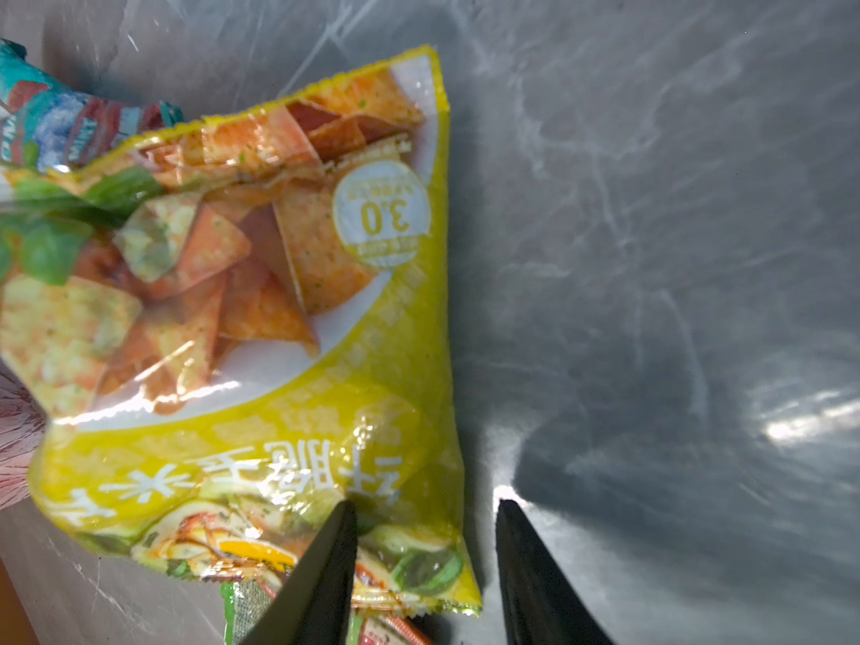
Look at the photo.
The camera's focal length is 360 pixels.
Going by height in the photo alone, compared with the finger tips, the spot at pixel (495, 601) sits lower.
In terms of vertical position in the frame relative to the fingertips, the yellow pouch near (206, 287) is further up.
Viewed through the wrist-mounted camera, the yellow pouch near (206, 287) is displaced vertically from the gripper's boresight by 2 in up.
